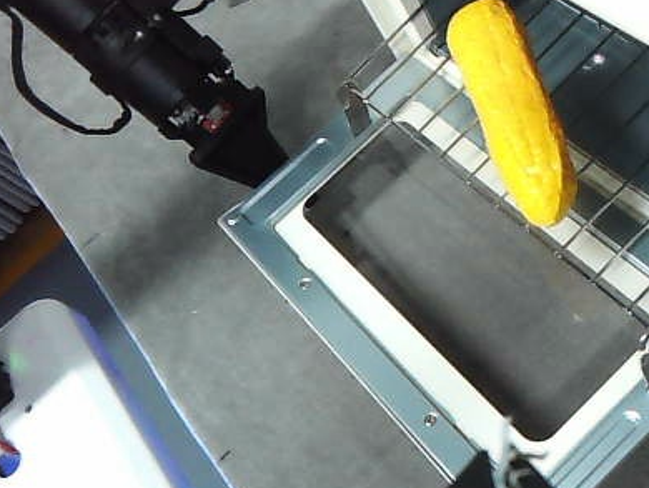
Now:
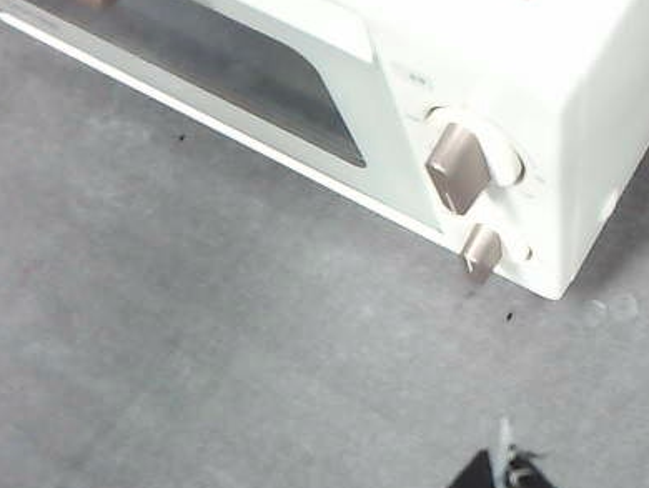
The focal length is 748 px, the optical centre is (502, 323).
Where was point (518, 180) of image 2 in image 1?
out of view
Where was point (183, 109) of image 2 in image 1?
hidden
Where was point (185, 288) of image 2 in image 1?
[500, 322]
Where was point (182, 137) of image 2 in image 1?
hidden
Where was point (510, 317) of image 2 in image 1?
out of view
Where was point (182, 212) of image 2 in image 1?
[511, 253]
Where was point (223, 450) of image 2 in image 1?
hidden
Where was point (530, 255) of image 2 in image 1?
out of view
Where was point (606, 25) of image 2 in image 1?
out of view
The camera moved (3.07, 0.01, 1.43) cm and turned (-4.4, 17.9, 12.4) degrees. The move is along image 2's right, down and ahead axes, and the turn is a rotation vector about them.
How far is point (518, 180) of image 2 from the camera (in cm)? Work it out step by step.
Same point in image 1: out of view, so can't triangulate
Depth by eye ≈ 25.5 cm
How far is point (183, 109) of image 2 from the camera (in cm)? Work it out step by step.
Same point in image 1: hidden, so can't triangulate
Depth by eye ≈ 39.9 cm
